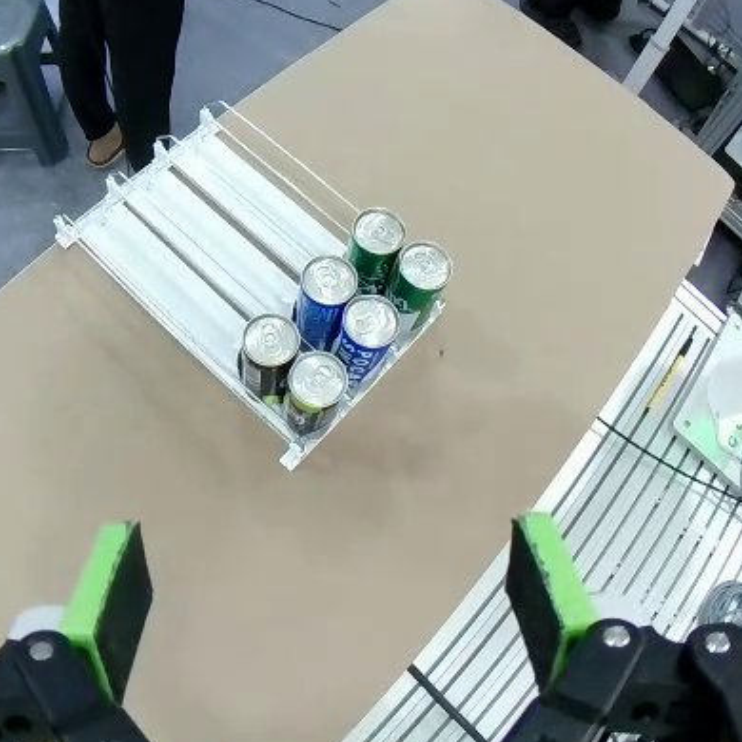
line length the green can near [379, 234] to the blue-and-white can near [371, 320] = 0.09 m.
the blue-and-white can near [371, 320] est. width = 0.04 m.
